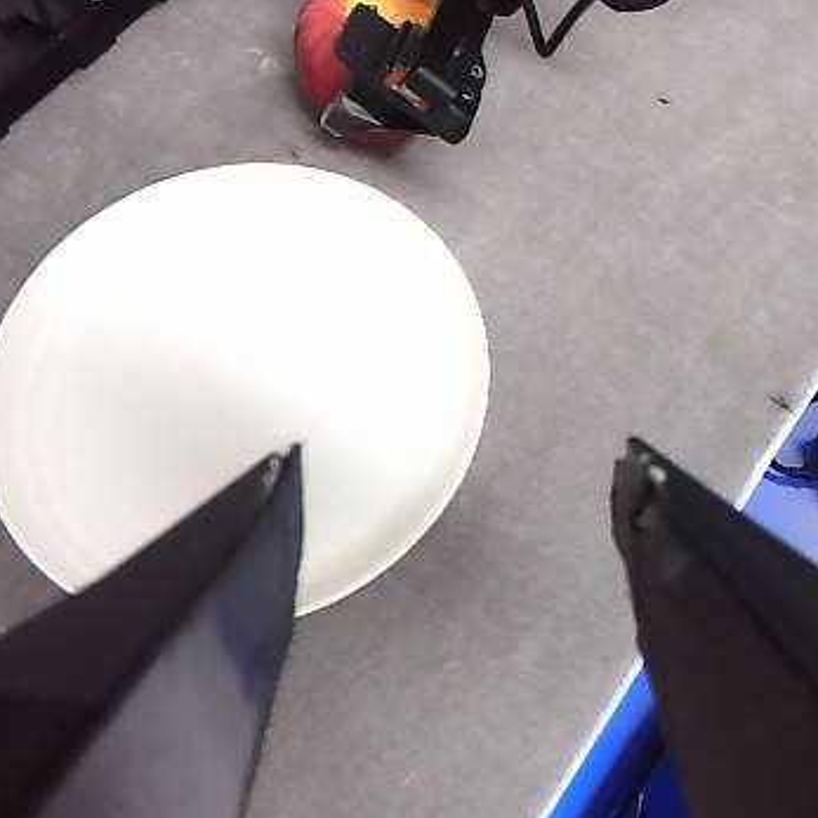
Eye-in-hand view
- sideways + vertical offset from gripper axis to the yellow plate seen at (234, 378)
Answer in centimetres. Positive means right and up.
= [-9.5, -13.1]
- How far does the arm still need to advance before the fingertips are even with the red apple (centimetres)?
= 35.8
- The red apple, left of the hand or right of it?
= left
